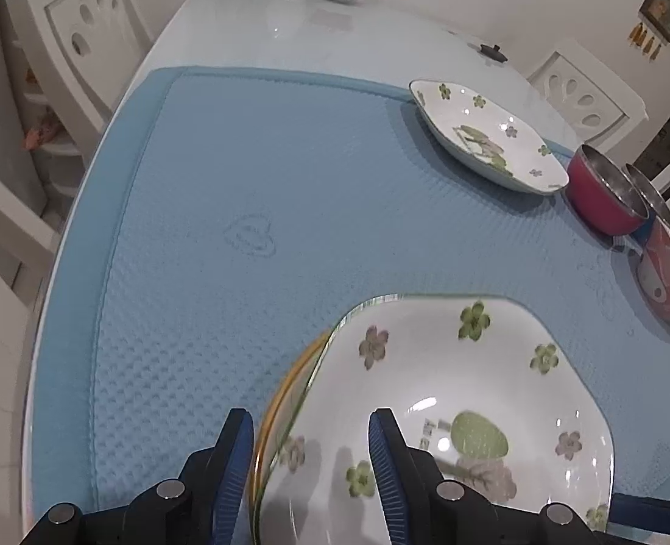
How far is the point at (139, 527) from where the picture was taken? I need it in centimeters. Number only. 5.4
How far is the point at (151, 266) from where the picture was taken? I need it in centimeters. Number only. 18.5
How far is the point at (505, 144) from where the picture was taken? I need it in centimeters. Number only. 39.1
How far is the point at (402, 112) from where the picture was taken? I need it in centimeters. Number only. 36.1
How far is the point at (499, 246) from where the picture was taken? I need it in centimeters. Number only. 27.9
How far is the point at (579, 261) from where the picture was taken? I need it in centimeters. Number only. 31.2
